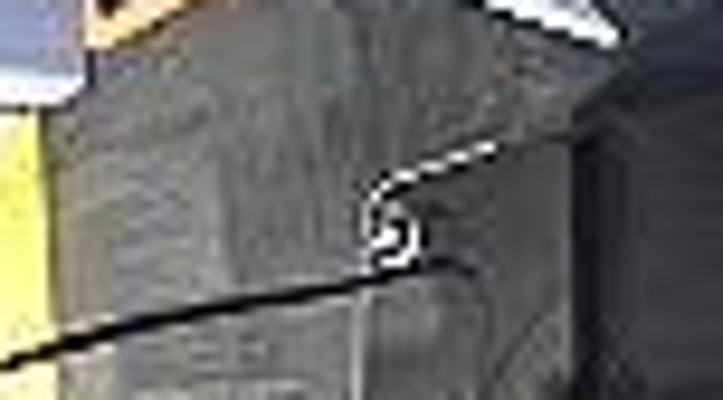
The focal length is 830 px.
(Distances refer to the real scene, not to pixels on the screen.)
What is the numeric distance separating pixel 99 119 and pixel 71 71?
0.330 feet

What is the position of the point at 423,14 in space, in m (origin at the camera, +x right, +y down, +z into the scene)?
(0.083, -0.241, 1.097)

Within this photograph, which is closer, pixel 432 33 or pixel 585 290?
pixel 585 290

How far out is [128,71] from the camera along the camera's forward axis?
1.617 meters

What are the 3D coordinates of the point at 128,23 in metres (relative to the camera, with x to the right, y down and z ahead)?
(-0.409, -0.316, 1.614)

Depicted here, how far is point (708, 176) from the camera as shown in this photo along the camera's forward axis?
1.858 ft

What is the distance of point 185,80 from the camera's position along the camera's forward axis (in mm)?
1486

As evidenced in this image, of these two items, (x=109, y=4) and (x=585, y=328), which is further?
(x=109, y=4)

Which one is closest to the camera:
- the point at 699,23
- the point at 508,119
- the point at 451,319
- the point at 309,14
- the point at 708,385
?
the point at 708,385

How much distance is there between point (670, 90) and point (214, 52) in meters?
0.818

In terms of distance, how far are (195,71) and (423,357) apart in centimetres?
90.7

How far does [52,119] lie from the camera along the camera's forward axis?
182.9cm

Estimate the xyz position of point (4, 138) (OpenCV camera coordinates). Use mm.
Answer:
(-748, -129, 1949)

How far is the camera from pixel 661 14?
85.7 cm

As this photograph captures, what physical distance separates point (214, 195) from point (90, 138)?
416 millimetres

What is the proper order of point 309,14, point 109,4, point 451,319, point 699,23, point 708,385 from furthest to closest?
point 109,4 → point 309,14 → point 699,23 → point 451,319 → point 708,385

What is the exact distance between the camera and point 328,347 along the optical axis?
3.867ft

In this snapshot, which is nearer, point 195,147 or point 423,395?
point 423,395

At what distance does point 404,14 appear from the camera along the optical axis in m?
1.123

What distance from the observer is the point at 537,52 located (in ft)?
3.167

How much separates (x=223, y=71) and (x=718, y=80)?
839 millimetres

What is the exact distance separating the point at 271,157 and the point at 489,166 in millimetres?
681

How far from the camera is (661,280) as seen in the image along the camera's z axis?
1.881ft
